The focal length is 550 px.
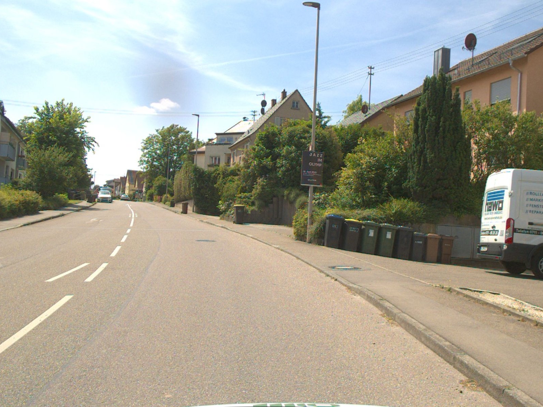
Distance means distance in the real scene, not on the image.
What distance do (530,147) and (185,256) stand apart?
13.1m

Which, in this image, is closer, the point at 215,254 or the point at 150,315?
the point at 150,315

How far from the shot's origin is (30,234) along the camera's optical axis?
21.8 m

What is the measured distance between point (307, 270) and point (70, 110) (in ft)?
145

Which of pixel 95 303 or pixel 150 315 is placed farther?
pixel 95 303

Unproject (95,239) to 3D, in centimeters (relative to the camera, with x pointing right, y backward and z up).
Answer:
(-664, -2059, -130)

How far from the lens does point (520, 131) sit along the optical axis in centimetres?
2074

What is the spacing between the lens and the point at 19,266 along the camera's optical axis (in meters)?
12.8

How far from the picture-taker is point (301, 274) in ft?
39.6

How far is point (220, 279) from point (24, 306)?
3.98m

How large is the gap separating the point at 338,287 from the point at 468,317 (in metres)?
3.51

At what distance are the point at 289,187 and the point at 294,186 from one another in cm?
33

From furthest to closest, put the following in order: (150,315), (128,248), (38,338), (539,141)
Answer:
1. (539,141)
2. (128,248)
3. (150,315)
4. (38,338)

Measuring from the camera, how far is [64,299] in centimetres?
868

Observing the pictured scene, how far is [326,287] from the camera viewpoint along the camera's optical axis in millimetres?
10362

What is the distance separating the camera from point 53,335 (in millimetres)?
6466

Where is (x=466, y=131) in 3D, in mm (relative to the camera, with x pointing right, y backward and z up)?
(7648, -21538, 2691)

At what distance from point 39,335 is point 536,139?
20.1 meters

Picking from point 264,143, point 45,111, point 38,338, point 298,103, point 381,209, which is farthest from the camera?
point 298,103

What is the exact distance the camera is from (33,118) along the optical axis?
50809mm

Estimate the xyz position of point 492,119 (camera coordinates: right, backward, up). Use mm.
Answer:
(9026, -22396, 3280)

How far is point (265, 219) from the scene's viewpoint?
33625mm

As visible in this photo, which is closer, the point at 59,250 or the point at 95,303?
the point at 95,303
